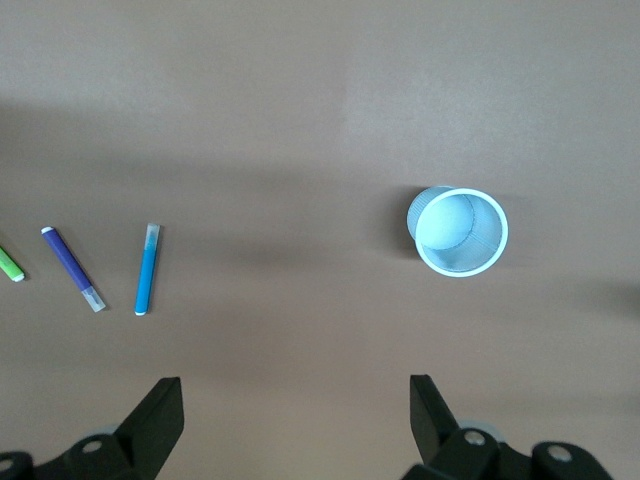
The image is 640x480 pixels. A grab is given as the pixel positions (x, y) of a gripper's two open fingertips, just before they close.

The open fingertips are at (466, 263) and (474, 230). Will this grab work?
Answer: No

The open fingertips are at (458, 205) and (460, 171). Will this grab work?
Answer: Yes

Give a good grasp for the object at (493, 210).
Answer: [[453, 287], [459, 239]]

